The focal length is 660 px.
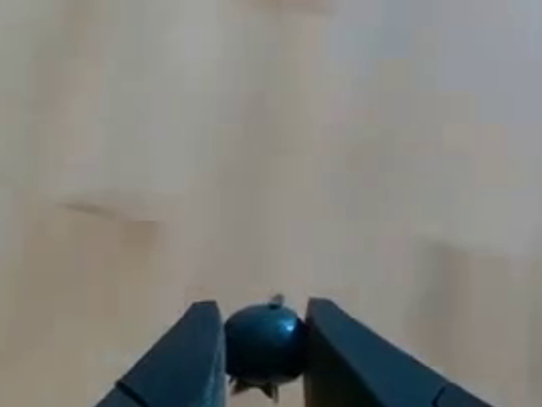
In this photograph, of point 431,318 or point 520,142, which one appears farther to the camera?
point 520,142

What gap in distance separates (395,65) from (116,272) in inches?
4.96

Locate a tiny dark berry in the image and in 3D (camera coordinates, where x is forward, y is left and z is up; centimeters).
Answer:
(263, 341), at (10.0, 0.1, -2.1)

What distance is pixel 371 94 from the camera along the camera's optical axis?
0.243 meters

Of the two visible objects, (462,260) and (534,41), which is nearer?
(462,260)

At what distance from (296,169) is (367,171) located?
25 millimetres

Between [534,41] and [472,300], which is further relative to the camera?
[534,41]

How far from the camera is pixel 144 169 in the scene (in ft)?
0.726

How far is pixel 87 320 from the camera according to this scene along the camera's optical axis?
20.2 cm

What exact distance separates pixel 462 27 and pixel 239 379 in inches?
7.78

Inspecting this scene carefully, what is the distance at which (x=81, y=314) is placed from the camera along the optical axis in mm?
202

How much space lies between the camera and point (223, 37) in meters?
0.242

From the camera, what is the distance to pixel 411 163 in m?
0.236

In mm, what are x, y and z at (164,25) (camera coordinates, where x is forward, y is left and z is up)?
(240, 39, 65)

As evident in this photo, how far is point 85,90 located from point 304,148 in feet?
0.259

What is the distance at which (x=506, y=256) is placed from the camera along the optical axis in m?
0.230

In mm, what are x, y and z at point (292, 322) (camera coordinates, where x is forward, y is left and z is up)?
(102, -3, -18)

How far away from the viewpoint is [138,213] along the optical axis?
0.708 ft
